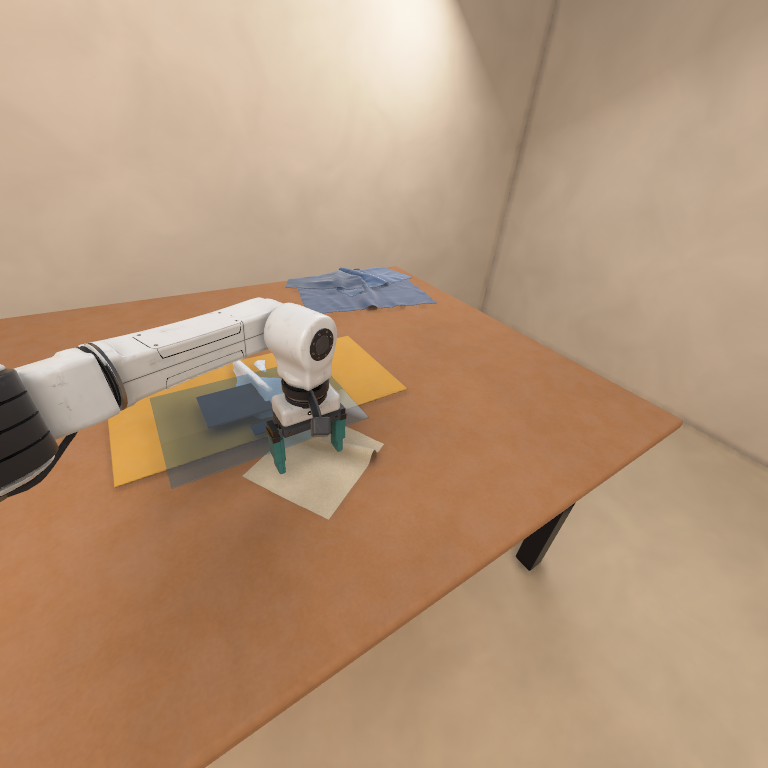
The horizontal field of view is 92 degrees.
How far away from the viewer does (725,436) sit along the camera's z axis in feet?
6.427

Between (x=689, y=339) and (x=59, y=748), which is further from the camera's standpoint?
(x=689, y=339)

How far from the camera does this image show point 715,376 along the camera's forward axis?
1.927m

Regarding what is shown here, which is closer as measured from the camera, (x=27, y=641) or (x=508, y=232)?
(x=27, y=641)

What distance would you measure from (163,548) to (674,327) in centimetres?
247.3

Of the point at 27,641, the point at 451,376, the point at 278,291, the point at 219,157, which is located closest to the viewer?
the point at 27,641

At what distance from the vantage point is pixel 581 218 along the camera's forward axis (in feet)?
7.465

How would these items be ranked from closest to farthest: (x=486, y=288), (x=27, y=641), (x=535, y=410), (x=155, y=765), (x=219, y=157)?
(x=155, y=765), (x=27, y=641), (x=535, y=410), (x=219, y=157), (x=486, y=288)

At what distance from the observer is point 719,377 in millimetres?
1914

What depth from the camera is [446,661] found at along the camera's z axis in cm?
107.1

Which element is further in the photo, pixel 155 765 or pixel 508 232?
pixel 508 232

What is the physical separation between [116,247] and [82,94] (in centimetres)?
52.0

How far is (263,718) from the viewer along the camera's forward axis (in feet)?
1.301

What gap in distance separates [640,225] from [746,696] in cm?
204.1

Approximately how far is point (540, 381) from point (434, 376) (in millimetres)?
283

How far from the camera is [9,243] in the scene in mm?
1390

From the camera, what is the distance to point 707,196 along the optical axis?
5.806ft

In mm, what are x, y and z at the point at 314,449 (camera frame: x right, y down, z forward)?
(-134, 126, 714)

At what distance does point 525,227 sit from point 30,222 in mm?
2664

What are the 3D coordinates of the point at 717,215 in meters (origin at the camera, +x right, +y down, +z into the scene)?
(1.581, -0.799, 1.758)

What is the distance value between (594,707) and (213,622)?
1.121 metres

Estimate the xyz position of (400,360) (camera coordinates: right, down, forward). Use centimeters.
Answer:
(4.5, -6.4, 101.2)

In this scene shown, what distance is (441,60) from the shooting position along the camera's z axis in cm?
190.9
